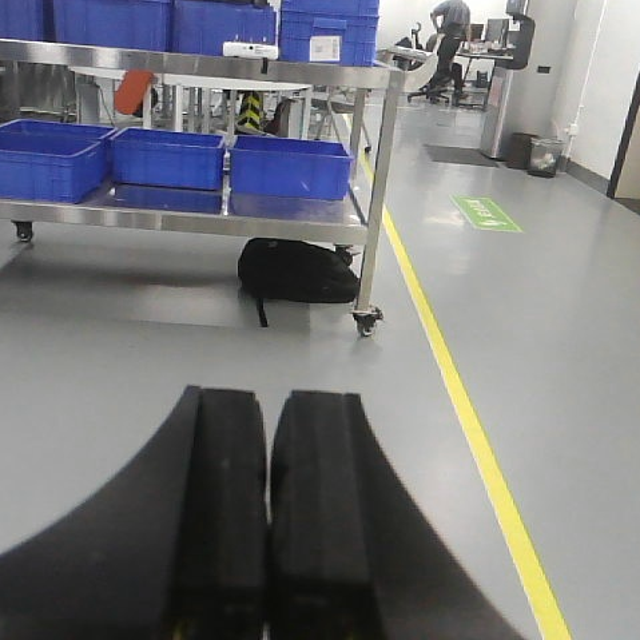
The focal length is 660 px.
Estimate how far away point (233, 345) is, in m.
2.070
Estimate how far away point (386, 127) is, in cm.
201.1
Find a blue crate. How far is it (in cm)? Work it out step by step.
Position in the image: (274, 166)
Opposite edges: (231, 163), (349, 172)
Size in pixels = √((349 - 231)² + (172 - 163)²) = 118 px
Actual size ≈ 41.0 cm
Depth = focal length × actual size / size in pixels = 660 × 41.0 / 118 = 229.3 cm
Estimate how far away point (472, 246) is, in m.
3.116
